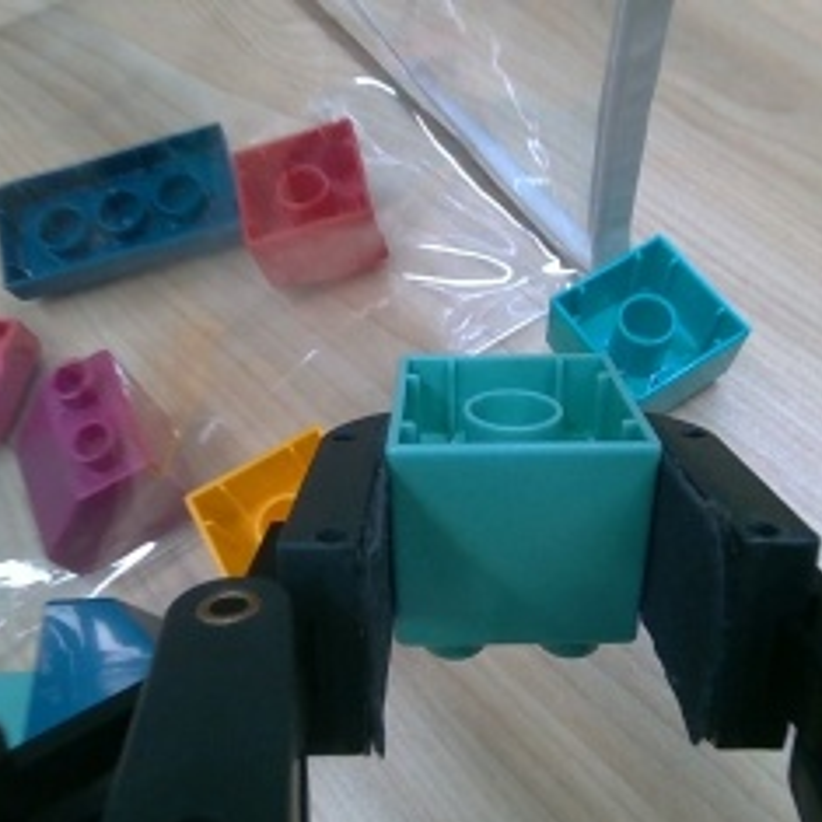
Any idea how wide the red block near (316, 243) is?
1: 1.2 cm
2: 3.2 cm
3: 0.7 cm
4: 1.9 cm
2: 3.2 cm
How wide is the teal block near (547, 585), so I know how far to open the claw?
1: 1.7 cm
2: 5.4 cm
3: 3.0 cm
3: 3.0 cm
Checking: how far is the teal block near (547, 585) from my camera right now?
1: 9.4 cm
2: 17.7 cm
1: 9.4 cm
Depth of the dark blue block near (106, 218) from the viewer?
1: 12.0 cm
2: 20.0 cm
2: 20.0 cm
